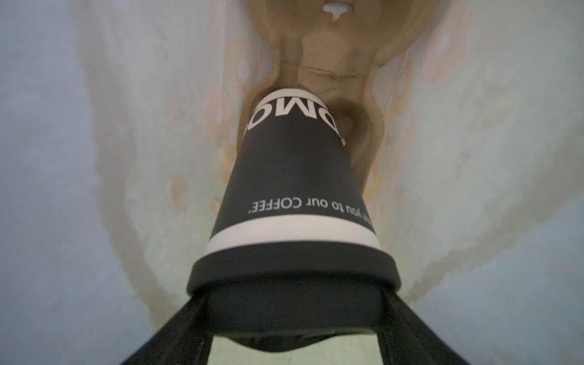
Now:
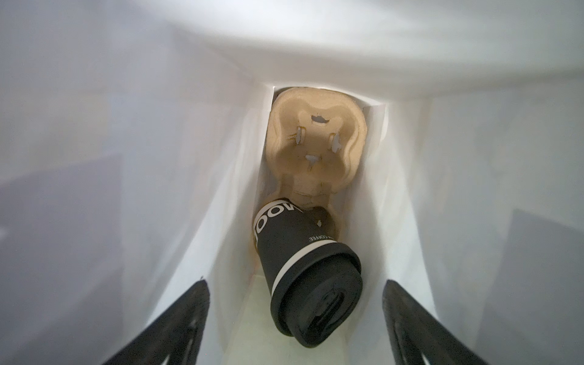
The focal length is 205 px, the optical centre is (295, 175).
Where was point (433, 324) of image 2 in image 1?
on the gripper
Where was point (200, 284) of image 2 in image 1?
moved
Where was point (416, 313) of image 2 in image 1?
on the gripper
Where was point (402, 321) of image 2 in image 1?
on the gripper
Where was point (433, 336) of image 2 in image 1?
on the gripper
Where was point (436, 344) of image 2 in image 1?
on the gripper
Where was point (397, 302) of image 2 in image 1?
on the gripper
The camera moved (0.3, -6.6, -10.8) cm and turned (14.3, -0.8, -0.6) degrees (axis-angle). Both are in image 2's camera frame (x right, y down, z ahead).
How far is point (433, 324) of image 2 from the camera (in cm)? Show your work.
Match in image 1: it moves with the camera, so can't triangulate
Depth ≈ 6.5 cm
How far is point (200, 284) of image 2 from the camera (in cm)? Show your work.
Match in image 1: it moved, so can't triangulate
Depth ≈ 9.2 cm
